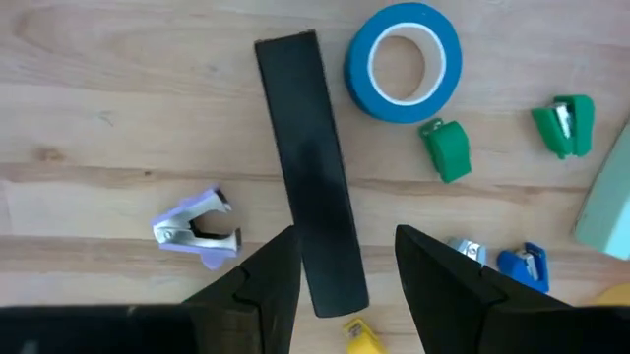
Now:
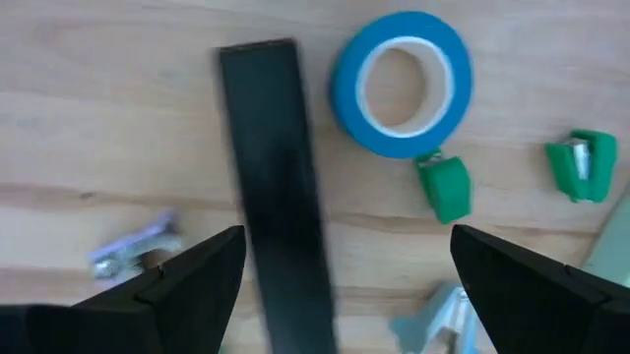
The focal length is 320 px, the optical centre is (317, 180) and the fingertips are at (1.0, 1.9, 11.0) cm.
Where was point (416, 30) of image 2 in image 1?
[413, 17]
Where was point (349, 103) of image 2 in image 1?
[363, 81]
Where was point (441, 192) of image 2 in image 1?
[444, 153]
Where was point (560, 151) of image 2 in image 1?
[545, 113]
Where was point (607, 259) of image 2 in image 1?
[599, 211]
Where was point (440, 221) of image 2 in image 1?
[444, 181]
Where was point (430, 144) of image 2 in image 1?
[431, 110]
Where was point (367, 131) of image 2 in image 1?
[378, 102]
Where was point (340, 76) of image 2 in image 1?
[352, 60]
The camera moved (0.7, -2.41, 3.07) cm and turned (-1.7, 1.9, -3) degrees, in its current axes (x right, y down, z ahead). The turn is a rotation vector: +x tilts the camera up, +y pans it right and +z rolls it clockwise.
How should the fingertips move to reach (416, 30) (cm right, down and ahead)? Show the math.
In image 1: (413, 17)
Lens distortion: small, but the parallax is too slight for a reliable depth
Depth by eye ≈ 13.1 cm
Right of the camera = (x - centre x) · depth / focal length = (416 - 317) · 13.1 / 320 = 4.1 cm
Down from the camera = (y - centre y) · depth / focal length = (30 - 180) · 13.1 / 320 = -6.1 cm
From the fingertips = (right, down, depth) - fingertips = (4.1, -6.1, 13.1) - (1.0, 1.9, 11.0) = (3.1, -8.0, 2.1) cm
If I closed now, would that point be between the fingertips? no
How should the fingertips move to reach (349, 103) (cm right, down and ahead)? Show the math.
In image 1: (363, 81)
Lens distortion: small
Without the rotation = (363, 81) rotated by (1.7, -1.9, 3) degrees = (358, 73)
Shift in y = 73 - 103 = -30 px
Pixels from centre = 73 - 180 = -107 px
Depth = (focal length · move down - pixels from centre · move ahead) / shift = (320 · (-2.41) - (-107) · 3.07) / (-30) = (-771.2 - (-328.49)) / (-30) = -442.71 / (-30) = 14.8 cm
Right of the camera = (x - centre x) · depth / focal length = (349 - 317) · 14.8 / 320 = 1.5 cm
Down from the camera = (y - centre y) · depth / focal length = (103 - 180) · 14.8 / 320 = -3.6 cm
From the fingertips = (right, down, depth) - fingertips = (1.5, -3.6, 14.8) - (1.0, 1.9, 11.0) = (0.5, -5.5, 3.8) cm
If I closed now, would that point be between the fingertips? no
